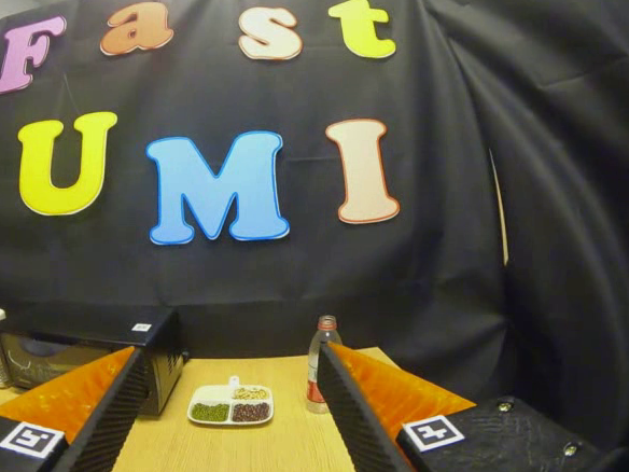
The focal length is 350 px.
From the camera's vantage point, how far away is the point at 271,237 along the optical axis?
786 mm

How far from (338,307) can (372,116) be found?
0.55 metres

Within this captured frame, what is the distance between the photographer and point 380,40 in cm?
87.1

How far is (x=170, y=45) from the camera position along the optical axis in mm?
753

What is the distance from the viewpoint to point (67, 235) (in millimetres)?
688

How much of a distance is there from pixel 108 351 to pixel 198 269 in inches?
12.95

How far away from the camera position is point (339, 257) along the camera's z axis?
32.31 inches

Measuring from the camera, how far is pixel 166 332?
578 mm

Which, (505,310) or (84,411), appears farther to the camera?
(505,310)

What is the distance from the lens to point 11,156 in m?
0.64

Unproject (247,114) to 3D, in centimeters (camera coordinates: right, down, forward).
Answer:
(-15.5, -33.7, 78.5)

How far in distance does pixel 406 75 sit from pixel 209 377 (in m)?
1.02

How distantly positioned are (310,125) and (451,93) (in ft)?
1.49

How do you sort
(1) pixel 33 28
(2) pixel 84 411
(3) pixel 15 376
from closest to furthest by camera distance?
(2) pixel 84 411 → (3) pixel 15 376 → (1) pixel 33 28

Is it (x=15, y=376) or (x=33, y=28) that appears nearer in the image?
(x=15, y=376)

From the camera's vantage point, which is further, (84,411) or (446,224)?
(446,224)

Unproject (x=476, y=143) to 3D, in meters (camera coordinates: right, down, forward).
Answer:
(0.476, -0.272, 0.868)

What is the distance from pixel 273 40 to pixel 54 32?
28.53 inches

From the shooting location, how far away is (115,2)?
2.389ft

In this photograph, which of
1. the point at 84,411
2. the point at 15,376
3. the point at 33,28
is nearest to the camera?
the point at 84,411

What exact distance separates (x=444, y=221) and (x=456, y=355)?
41.8 cm

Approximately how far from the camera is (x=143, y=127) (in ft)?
2.40

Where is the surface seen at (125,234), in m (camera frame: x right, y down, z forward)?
(-0.439, 0.002, 0.720)
